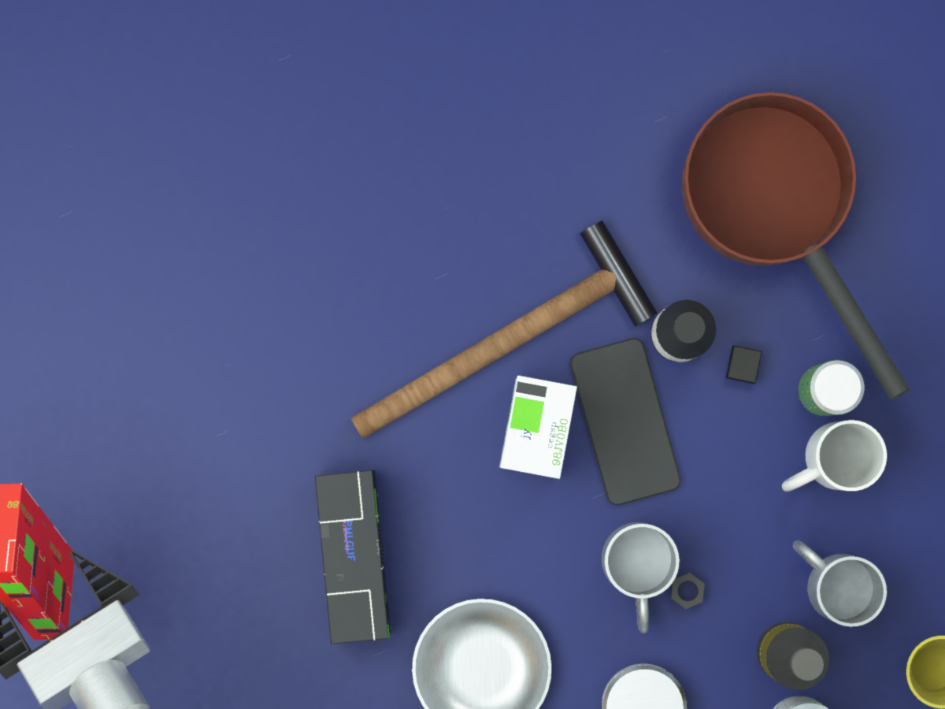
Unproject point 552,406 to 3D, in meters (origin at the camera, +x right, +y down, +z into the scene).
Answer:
(0.078, 0.050, 3.384)

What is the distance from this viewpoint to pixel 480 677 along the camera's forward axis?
352.9 cm

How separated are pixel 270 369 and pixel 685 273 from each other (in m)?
0.434

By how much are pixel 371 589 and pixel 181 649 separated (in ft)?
0.748

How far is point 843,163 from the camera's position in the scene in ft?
11.510

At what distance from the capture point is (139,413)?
3.541 m

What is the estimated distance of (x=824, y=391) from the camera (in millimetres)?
3408

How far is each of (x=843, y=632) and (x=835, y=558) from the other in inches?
4.30

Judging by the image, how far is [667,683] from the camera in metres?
3.498

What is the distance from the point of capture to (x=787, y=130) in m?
3.546

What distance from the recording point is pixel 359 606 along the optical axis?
3.438 metres

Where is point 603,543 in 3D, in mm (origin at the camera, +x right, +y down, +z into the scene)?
(133, 193, 3537)

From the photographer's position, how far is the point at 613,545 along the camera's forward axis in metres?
3.533

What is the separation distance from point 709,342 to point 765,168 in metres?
0.225
